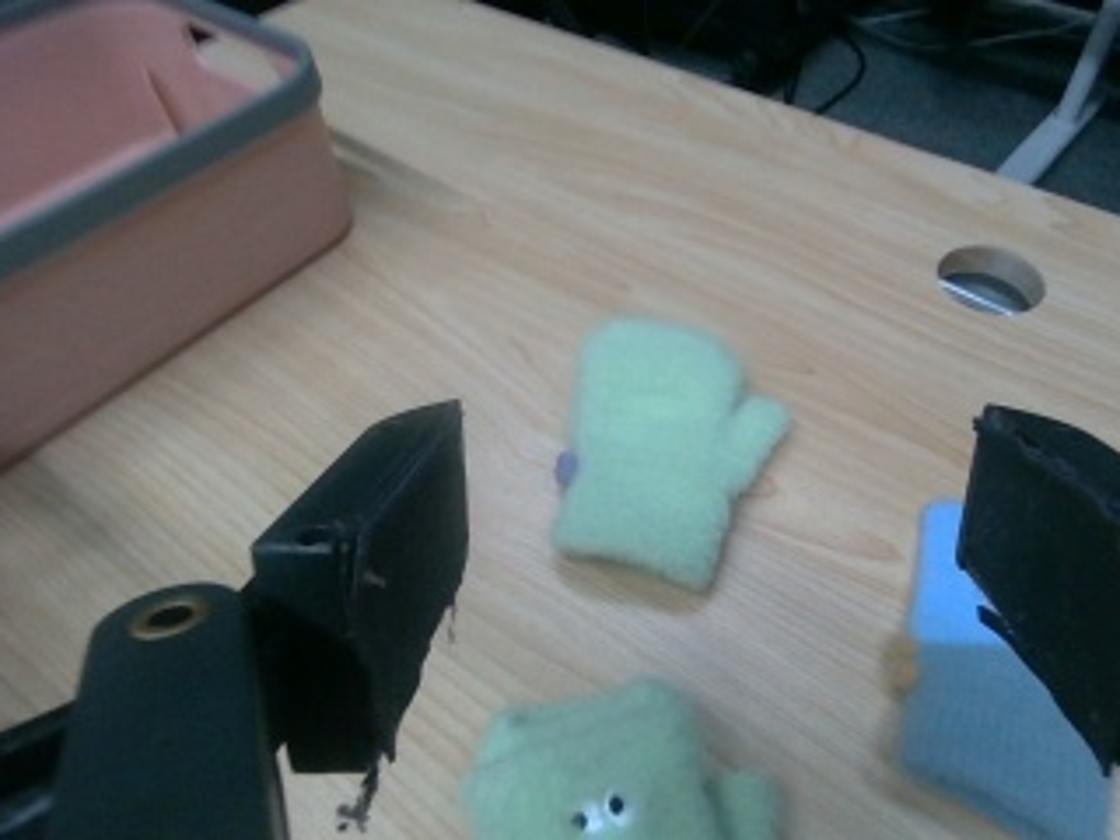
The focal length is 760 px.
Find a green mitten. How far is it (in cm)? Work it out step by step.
Location: (673, 435)
Opposite edges: (572, 426), (755, 476)
Size in pixels = √((755 − 572)² + (476 − 426)²) = 190 px
Actual size ≈ 7.2 cm
Distance = focal length × actual size ÷ size in pixels = 760 × 7.2 ÷ 190 = 28.8 cm
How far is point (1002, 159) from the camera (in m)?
1.443
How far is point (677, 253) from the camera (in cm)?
38.4
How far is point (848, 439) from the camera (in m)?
0.309
